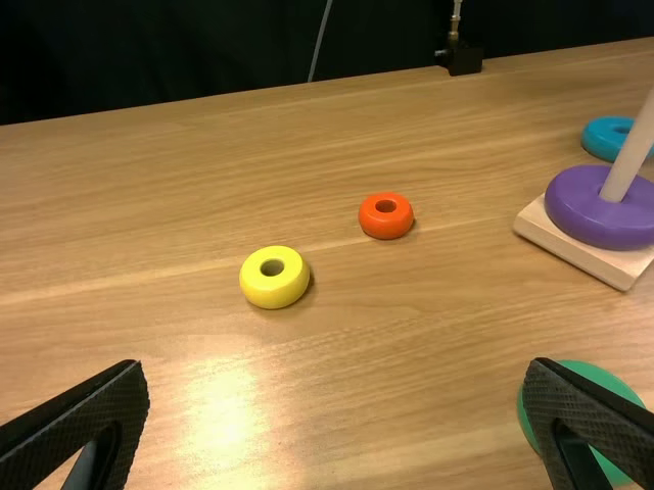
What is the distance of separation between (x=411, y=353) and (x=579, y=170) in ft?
0.633

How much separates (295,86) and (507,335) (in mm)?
464

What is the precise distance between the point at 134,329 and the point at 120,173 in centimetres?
22.9

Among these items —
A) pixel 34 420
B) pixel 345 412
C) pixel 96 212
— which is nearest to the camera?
pixel 34 420

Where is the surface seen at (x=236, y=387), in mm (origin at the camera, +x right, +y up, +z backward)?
(-55, -85, -233)

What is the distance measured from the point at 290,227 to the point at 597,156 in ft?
0.983

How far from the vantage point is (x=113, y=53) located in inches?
26.29

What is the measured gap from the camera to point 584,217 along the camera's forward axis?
0.863 ft

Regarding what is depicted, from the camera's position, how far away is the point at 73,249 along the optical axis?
339 millimetres

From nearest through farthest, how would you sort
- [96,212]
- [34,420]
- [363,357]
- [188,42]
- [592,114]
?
1. [34,420]
2. [363,357]
3. [96,212]
4. [592,114]
5. [188,42]

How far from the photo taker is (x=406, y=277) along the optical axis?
286 mm

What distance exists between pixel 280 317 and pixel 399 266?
0.307 feet

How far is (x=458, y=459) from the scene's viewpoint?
0.194 meters

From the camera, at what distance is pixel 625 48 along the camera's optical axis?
59.0 centimetres

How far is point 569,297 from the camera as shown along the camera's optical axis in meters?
0.261

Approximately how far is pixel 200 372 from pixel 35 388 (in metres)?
0.102

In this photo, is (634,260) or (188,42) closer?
(634,260)

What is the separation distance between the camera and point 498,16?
0.681 meters

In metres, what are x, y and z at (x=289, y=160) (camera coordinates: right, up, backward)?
(-0.043, 0.086, -0.419)

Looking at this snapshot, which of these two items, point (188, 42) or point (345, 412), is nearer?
point (345, 412)

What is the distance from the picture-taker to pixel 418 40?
27.46 inches

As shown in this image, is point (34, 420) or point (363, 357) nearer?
point (34, 420)

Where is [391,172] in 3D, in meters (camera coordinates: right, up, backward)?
(0.059, 0.069, -0.389)
